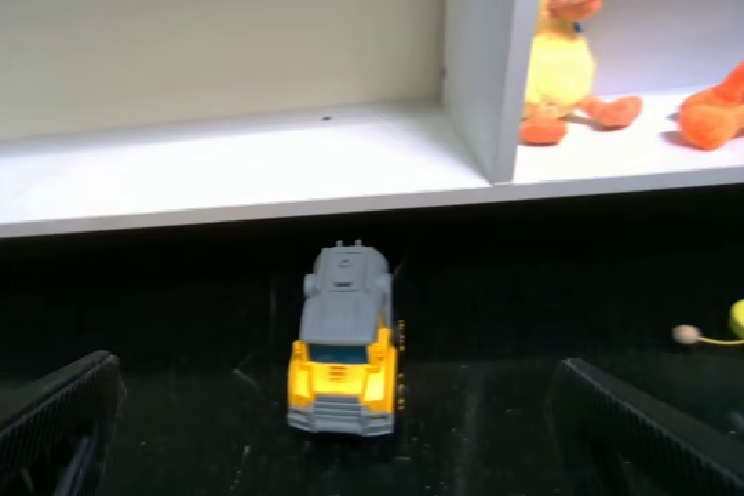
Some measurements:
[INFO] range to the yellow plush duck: 321 mm.
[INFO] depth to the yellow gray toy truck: 239 mm.
